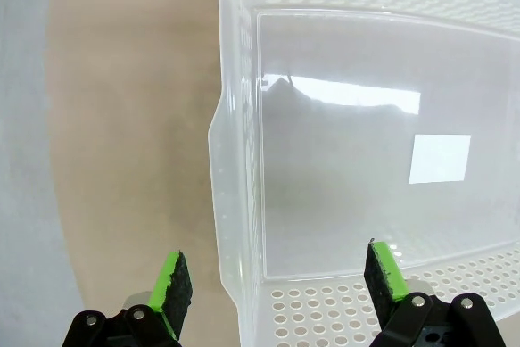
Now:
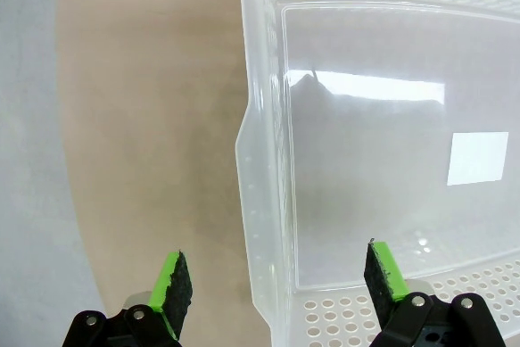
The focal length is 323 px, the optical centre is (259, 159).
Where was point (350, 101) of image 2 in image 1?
[318, 101]
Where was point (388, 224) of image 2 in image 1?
[352, 218]
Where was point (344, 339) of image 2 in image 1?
[310, 327]
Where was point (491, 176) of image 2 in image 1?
[453, 176]
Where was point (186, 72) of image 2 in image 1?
[166, 70]
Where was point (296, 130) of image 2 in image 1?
[266, 127]
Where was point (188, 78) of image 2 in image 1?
[168, 75]
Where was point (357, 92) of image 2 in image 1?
[325, 93]
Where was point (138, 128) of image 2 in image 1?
[119, 120]
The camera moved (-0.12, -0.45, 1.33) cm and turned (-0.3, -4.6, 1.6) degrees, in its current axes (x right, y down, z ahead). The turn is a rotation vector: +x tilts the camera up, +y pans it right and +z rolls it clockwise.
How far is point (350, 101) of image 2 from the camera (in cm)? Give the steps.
In image 1: (318, 101)
Lens distortion: small
Corrected for the turn = (318, 101) rotated by (0.3, 4.6, -1.6) degrees = (344, 96)
Parallax in x = 344 - 350 = -6 px, too small to triangulate
Estimated depth: about 18.4 cm
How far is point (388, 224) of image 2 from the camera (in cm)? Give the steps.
In image 1: (352, 218)
Lens distortion: too large to triangulate
Estimated depth: about 20.4 cm
